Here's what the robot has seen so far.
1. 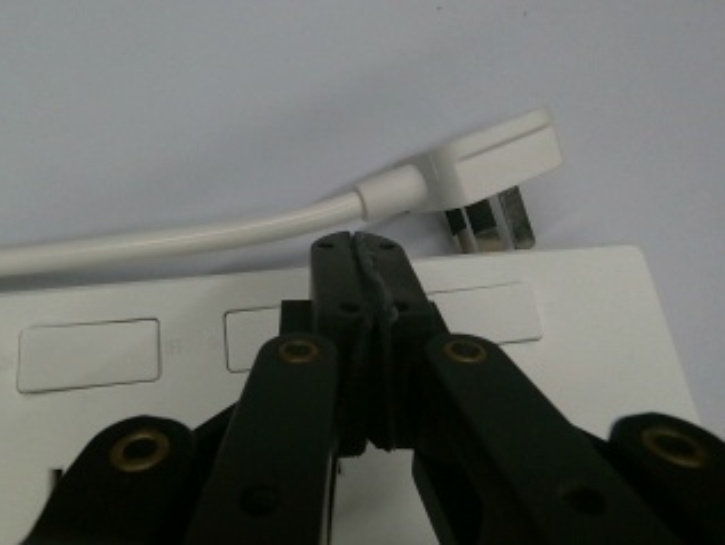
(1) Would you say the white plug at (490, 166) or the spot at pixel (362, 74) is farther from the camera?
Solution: The spot at pixel (362, 74)
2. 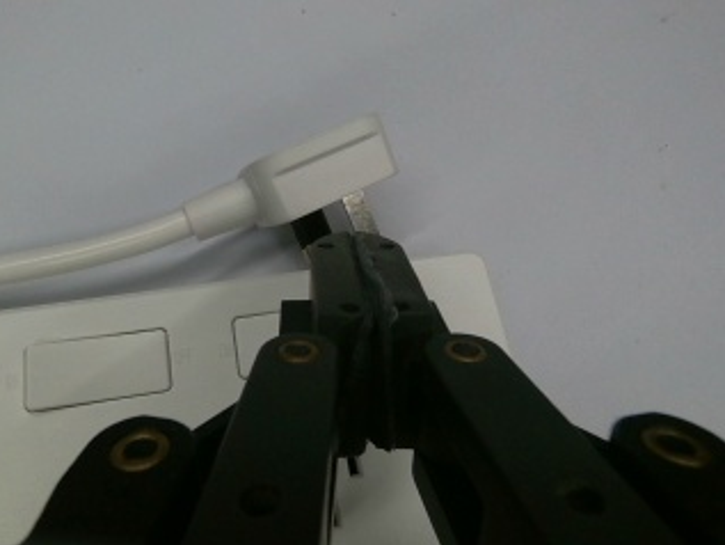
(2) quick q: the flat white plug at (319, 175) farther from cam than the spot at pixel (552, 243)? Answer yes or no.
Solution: No
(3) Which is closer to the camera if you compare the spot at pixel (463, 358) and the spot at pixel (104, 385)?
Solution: The spot at pixel (463, 358)
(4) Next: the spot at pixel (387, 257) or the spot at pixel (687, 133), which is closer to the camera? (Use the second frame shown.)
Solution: The spot at pixel (387, 257)
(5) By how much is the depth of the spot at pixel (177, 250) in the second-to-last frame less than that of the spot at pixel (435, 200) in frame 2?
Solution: 3.7 centimetres
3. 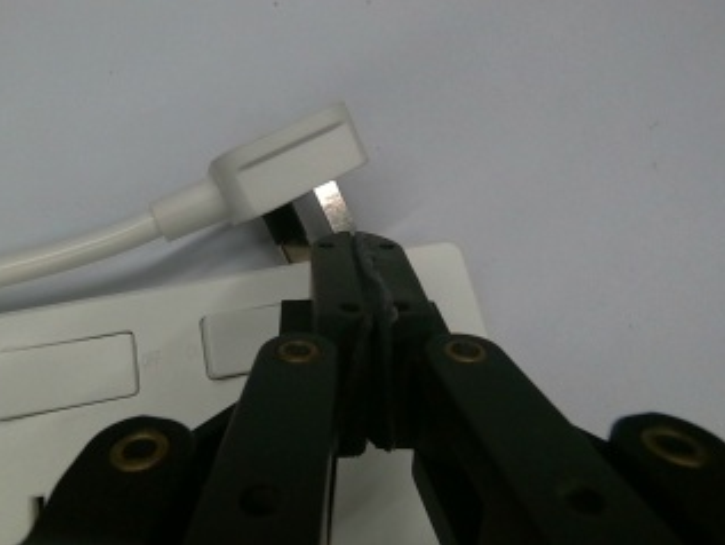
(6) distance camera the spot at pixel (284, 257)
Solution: 13.9 centimetres
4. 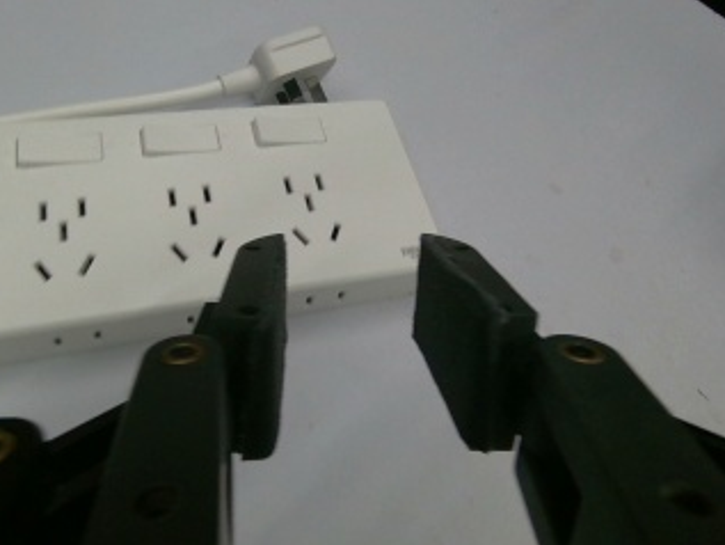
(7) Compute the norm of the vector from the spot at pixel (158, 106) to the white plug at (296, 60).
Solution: 6.2 centimetres
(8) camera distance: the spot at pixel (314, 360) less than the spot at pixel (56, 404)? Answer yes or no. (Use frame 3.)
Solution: Yes
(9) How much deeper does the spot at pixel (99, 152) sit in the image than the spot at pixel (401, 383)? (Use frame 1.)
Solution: 6.4 centimetres
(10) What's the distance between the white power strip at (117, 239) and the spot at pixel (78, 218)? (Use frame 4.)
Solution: 1.6 centimetres
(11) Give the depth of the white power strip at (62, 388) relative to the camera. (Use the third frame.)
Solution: 9.7 centimetres
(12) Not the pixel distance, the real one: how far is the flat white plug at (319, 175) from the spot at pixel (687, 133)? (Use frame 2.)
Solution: 14.2 centimetres
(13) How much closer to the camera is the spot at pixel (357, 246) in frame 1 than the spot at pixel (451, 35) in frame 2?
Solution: 8.2 centimetres
